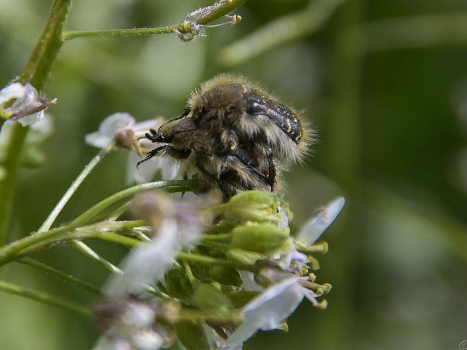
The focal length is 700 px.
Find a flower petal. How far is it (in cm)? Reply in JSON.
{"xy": [267, 309], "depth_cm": 6.1}
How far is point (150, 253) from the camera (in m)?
0.05
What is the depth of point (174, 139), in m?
0.07
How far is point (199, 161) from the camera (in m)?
0.07
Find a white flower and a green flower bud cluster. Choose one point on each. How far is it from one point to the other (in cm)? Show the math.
White flower: pixel (157, 249), depth ≈ 5.4 cm
Green flower bud cluster: pixel (227, 265), depth ≈ 6.2 cm
Gap across the image ≈ 0.6 cm
Depth gap = 6.2 - 5.4 = 0.8 cm
Straight-line distance = √(gap across the image² + depth gap²) = √(0.6² + 0.8²) = 1.0 cm
